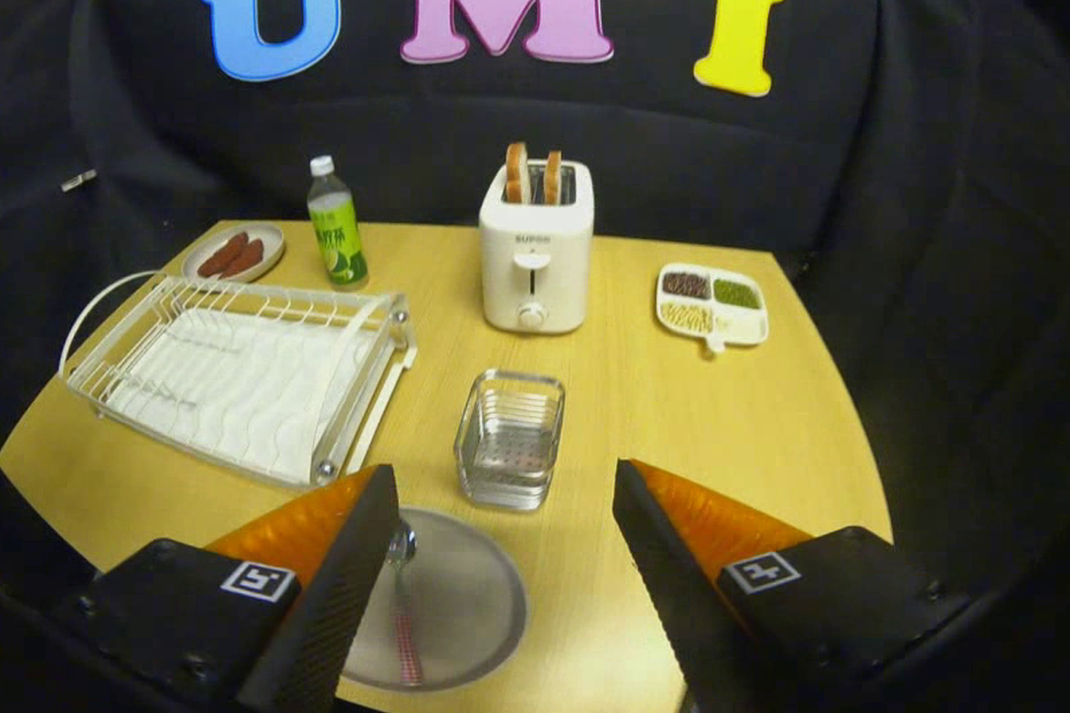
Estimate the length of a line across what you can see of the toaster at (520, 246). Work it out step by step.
Physical size ≈ 11.3 cm
Opposite edges: (481, 246), (591, 246)
Apparent size = 591 - 481 = 110 px
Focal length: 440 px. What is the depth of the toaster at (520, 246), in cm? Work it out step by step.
Depth = focal length * physical size / apparent size = 440 * 11.3 / 110 = 45.2 cm
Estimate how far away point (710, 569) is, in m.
0.070
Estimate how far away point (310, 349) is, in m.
0.474
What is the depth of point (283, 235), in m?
0.675
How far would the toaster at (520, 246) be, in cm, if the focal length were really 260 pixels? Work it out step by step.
Depth = focal length * physical size / apparent size = 260 * 11.3 / 110 = 26.7 cm
